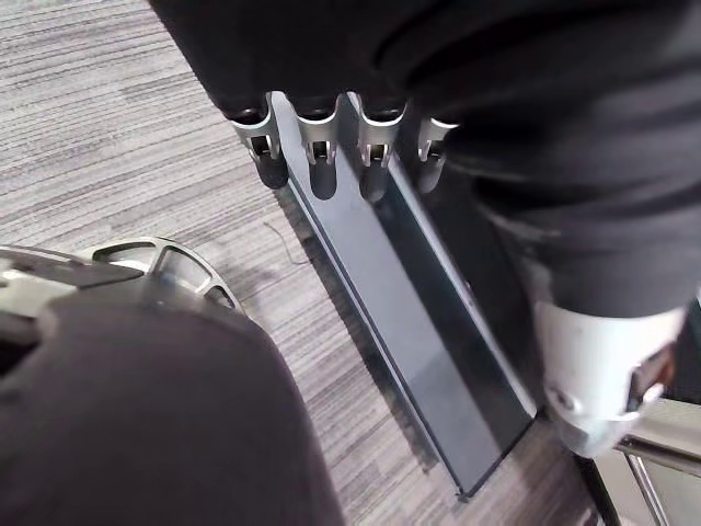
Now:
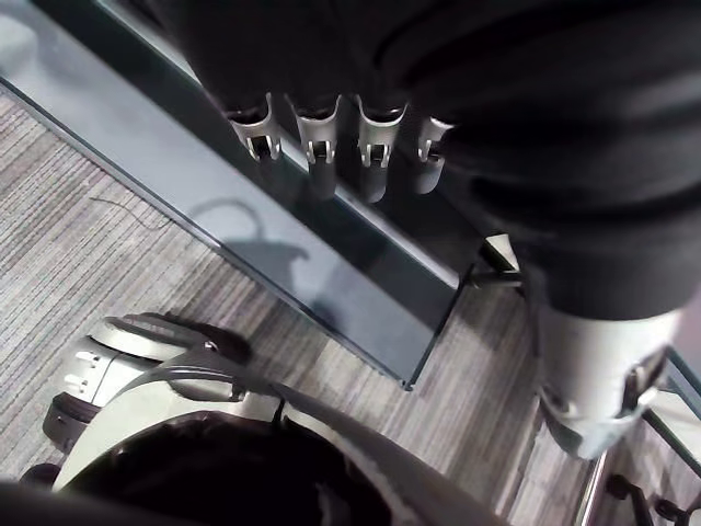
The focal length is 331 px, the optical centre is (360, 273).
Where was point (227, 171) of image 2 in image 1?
[384, 242]
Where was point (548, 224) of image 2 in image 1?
on the gripper
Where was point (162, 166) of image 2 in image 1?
[343, 222]
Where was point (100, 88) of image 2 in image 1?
hidden
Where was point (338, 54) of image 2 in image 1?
on the gripper
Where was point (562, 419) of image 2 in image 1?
on the gripper
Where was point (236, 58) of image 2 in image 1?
on the gripper
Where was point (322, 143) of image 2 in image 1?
on the gripper
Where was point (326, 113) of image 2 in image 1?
on the gripper
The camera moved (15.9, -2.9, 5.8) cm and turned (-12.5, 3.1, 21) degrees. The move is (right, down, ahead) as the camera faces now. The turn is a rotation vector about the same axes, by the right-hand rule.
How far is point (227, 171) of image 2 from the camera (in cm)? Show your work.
In image 1: (384, 242)
Lens distortion: small
Without the rotation = (384, 242) rotated by (12.5, -3.1, -21) degrees = (340, 164)
Shift in x = 340 − 227 = 113 px
Pixels from centre = 340 − 360 = -20 px
Depth = (focal length × move right − pixels from centre × move ahead) / shift = (331 × 15.9 − (-20) × 5.8) / 113 = (5262.9 − (-116)) / 113 = 5378.9 / 113 = 47.6 cm
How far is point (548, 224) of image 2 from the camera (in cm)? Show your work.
In image 1: it moves with the camera, so can't triangulate
Estimated depth ≈ 7.0 cm
